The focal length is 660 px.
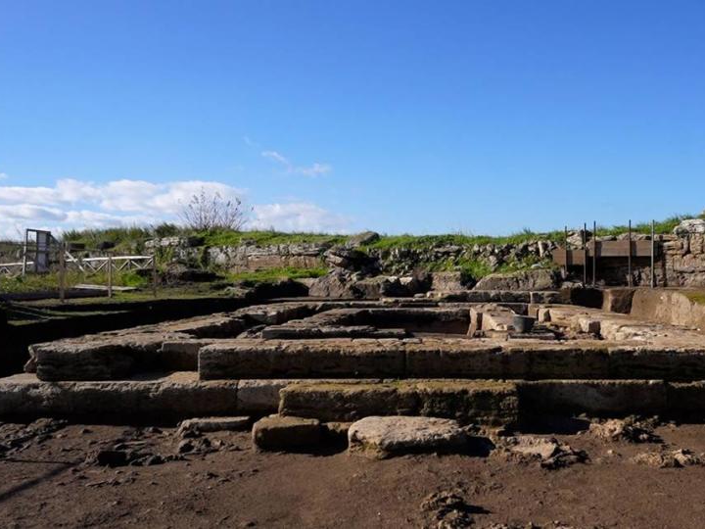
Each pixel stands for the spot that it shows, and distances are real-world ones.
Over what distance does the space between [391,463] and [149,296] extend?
12495 millimetres

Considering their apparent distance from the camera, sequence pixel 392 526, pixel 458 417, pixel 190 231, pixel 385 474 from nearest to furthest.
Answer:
pixel 392 526 → pixel 385 474 → pixel 458 417 → pixel 190 231

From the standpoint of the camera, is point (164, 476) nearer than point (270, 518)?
No

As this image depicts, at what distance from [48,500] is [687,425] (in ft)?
13.5

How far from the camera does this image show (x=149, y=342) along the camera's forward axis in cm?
611

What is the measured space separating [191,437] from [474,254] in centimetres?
1670

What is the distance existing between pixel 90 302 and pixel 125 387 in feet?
26.5

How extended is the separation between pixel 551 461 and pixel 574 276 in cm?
1527

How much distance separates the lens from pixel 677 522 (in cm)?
298

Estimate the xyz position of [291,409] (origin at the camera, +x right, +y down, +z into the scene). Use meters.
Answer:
(-0.43, 1.04, 4.74)

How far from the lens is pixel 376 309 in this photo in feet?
36.3

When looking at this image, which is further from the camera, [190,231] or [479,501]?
[190,231]

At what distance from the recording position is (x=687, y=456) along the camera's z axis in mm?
3809

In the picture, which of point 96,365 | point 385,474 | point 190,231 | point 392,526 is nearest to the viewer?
point 392,526

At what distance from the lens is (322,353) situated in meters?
5.22

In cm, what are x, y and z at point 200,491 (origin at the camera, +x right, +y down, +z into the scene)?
(-83, 124, 367)

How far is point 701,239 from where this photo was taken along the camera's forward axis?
57.8 ft

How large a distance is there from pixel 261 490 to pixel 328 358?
1.65 m

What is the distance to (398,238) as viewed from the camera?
75.2ft

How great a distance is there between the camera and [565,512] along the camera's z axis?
3147 millimetres

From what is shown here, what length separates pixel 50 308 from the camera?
1125cm

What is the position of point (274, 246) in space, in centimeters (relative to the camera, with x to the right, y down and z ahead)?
(-283, -66, 2442)

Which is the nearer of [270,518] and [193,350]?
[270,518]
